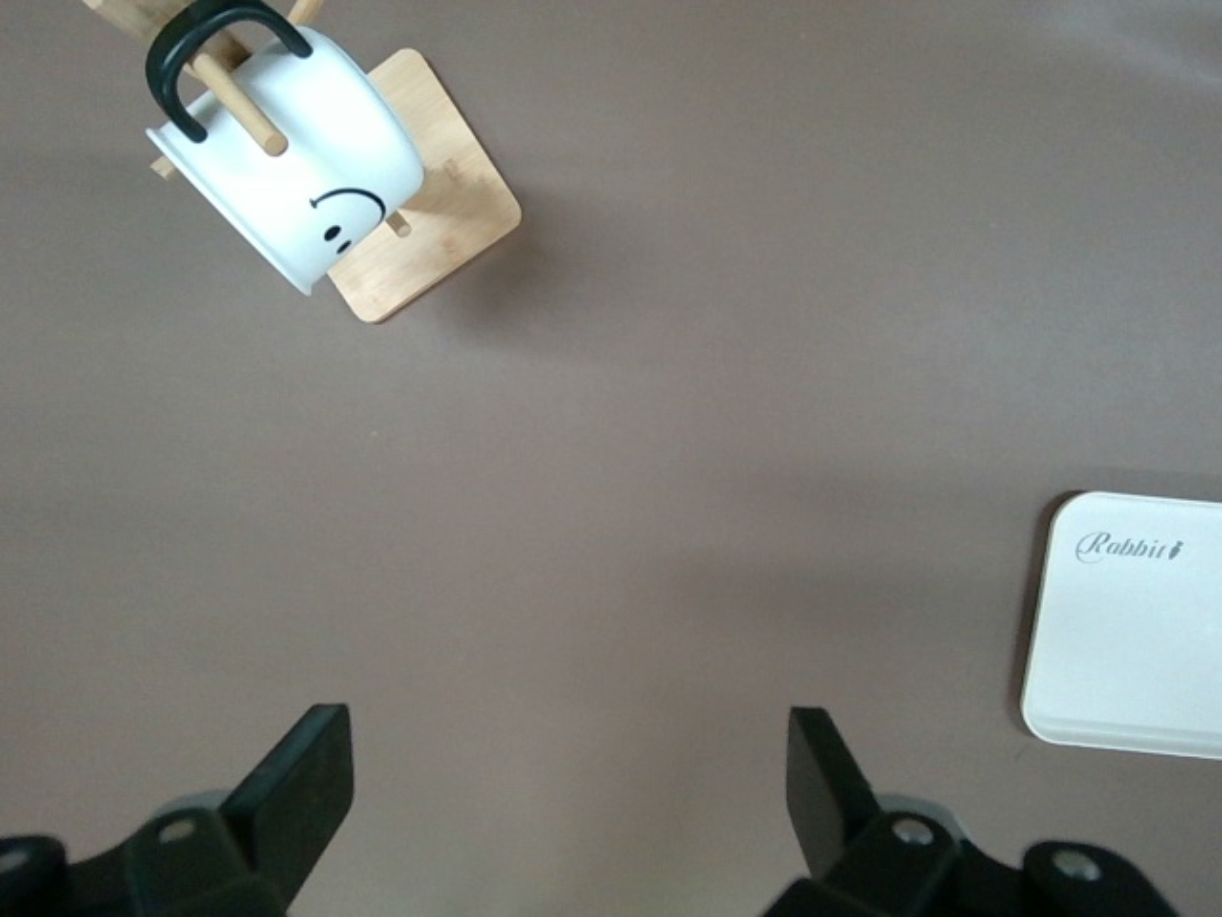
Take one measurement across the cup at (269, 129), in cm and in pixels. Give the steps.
Actual span ≈ 8.6 cm
Opposite edges: (202, 194), (345, 56)
Span in the image = √((345 - 202)² + (194 - 56)²) = 199 px
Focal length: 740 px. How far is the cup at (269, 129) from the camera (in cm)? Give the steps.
Depth = focal length × actual span / span in the image = 740 × 8.6 / 199 = 32.0 cm
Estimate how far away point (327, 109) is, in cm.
31.8
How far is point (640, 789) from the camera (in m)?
0.658
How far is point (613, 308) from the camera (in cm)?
60.8
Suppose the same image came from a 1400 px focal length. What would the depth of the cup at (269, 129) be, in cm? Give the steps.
Depth = focal length × actual span / span in the image = 1400 × 8.6 / 199 = 60.5 cm
